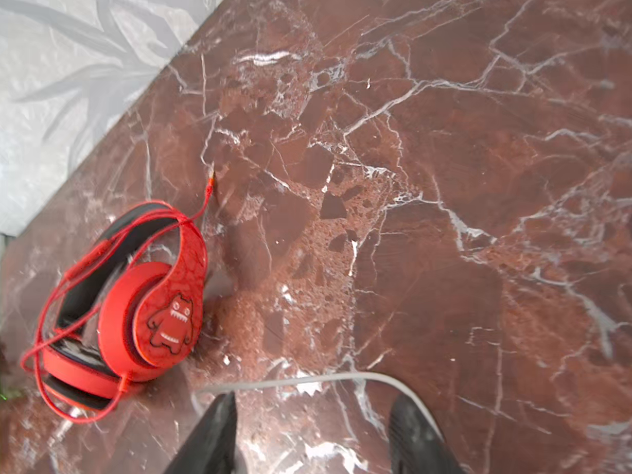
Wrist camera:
For alignment with the red headphones at 146,317, the direction of travel is left.
Along the tool axis, the red headphones at 146,317 sits beyond the tool tip by 135 mm.
